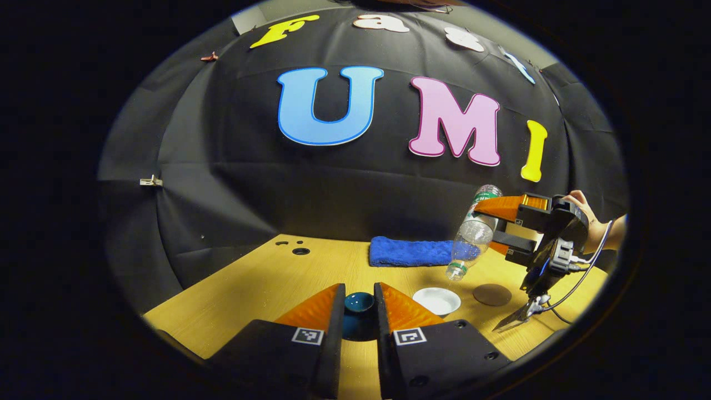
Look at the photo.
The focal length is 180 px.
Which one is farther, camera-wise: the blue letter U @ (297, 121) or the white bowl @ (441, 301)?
the blue letter U
